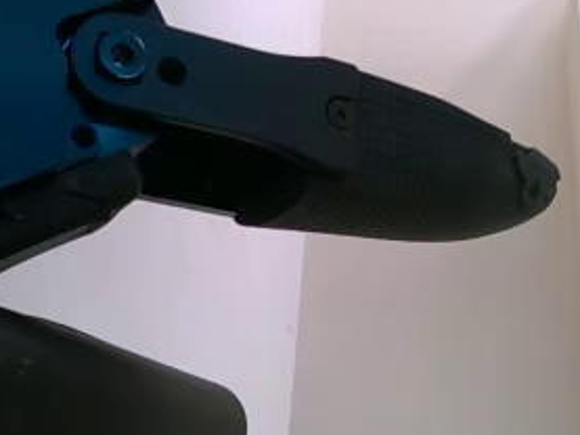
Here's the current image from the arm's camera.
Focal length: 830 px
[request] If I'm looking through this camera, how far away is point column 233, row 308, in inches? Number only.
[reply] 22.1
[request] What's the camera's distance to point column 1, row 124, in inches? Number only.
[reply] 3.2
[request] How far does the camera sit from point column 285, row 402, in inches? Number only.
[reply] 26.7
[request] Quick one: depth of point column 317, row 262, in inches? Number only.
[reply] 28.3
